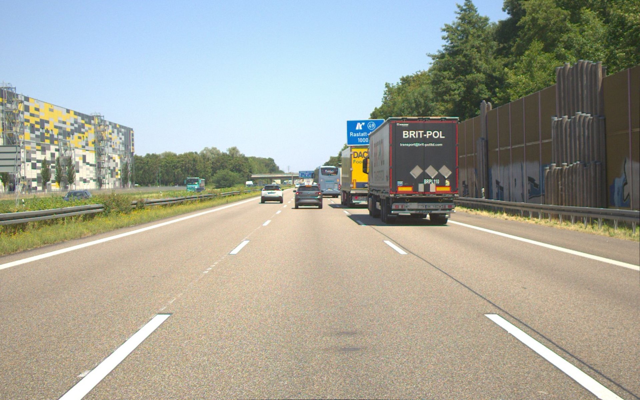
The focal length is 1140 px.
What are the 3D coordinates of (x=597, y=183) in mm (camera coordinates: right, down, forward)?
(11912, -542, 48672)

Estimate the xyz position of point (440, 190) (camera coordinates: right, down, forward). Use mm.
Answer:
(4387, -209, 40804)

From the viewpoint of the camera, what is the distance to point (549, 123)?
2153 inches

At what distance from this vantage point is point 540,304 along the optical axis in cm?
1472

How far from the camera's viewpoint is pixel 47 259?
23.5 m

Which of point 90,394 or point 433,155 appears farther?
point 433,155

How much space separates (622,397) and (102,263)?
15.1 m

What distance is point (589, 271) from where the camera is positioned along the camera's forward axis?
20.2m

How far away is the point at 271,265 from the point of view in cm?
2167

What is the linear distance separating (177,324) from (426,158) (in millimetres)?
28913

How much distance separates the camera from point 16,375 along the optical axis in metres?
9.22

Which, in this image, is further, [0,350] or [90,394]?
[0,350]

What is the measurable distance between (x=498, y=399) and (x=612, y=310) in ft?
20.4

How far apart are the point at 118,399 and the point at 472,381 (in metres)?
2.77

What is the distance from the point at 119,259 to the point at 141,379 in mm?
14540

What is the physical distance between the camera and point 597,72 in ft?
161

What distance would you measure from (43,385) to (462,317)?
5.89m

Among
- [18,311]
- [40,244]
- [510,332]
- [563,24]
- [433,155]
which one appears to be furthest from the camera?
[563,24]

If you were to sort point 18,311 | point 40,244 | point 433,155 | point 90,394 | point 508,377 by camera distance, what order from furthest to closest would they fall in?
point 433,155 > point 40,244 > point 18,311 > point 508,377 > point 90,394

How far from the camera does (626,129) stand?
153 ft

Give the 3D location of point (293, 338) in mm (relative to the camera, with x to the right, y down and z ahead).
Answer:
(-247, 1426, 11522)

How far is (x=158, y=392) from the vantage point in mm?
8490
